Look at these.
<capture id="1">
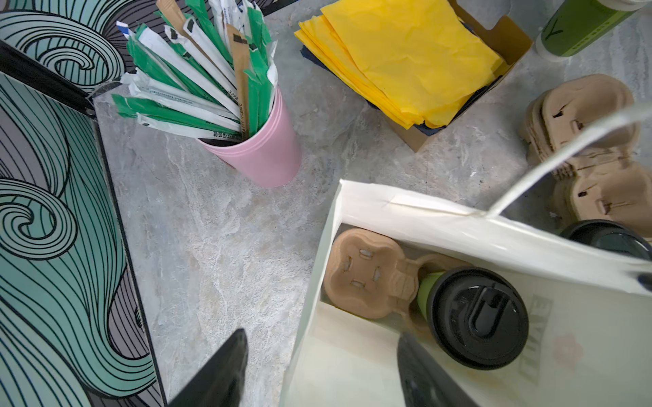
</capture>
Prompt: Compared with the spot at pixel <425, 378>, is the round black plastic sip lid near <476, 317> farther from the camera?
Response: Yes.

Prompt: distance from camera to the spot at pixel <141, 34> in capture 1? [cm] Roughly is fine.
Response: 19 centimeters.

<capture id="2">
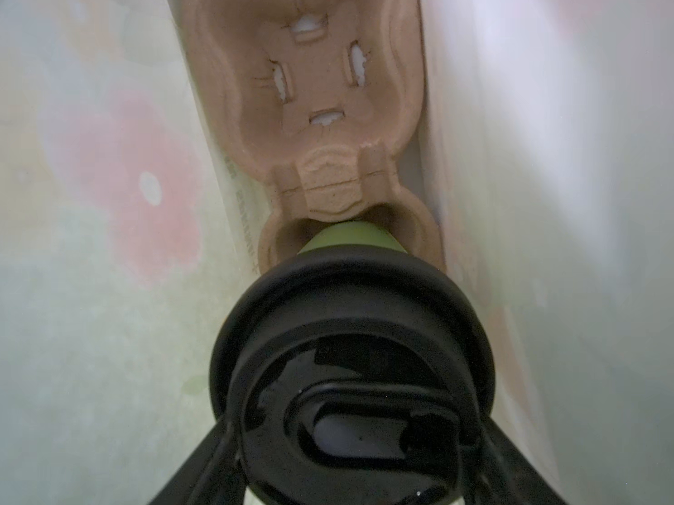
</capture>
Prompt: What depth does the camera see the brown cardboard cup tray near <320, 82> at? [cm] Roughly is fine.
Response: 16 centimeters.

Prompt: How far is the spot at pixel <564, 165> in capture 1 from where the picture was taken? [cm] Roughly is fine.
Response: 30 centimeters.

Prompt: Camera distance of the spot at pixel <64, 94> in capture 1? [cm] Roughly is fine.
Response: 43 centimeters.

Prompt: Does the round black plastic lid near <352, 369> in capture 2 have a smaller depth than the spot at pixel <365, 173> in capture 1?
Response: Yes.

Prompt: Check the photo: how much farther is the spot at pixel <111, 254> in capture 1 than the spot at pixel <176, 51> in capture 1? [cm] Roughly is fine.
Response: 21 centimeters.

